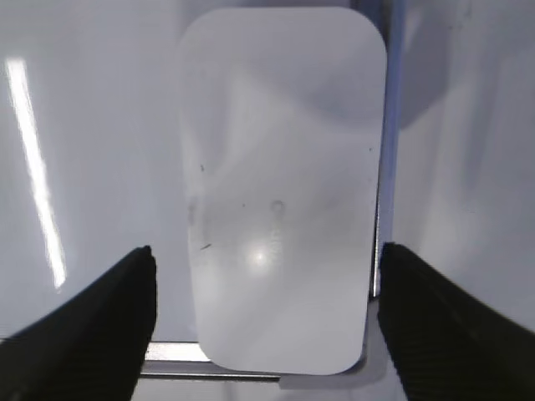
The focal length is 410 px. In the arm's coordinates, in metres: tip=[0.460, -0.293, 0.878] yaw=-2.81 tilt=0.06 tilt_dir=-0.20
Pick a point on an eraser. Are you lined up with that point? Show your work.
Eraser: at (281, 183)
Going straight down, the gripper lands at: (267, 229)
Error right in the picture ≈ 0.005 m
Error up in the picture ≈ 0.016 m
Picture right, in the arm's axes = (cos(yaw), sin(yaw)) = (cos(-2.81), sin(-2.81)) = (-0.946, -0.326)
Picture up, in the arm's axes = (-sin(yaw), cos(yaw)) = (0.326, -0.946)
Move = error right × picture right + error up × picture up = 0.005 × (-0.946, -0.326) + 0.016 × (0.326, -0.946) = (0.000, -0.017) m
Target = tip + move = (0.460, -0.293) + (0.000, -0.017) = (0.460, -0.310) m
Length of the move = √(0.000² + (-0.017)²) = 0.017 m
Lined up (within 0.02 m)? 0.017 < 0.02, so yes
